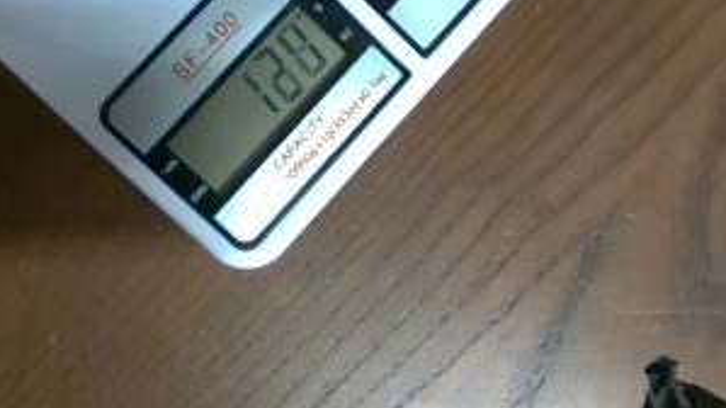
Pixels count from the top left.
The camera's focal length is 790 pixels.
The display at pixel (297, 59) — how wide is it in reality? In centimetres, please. 2.0 cm
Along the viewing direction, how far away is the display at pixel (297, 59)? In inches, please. 8.4 in
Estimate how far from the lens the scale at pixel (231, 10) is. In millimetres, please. 212 mm
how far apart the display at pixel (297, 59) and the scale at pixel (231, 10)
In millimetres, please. 22 mm
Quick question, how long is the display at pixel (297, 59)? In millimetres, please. 52 mm
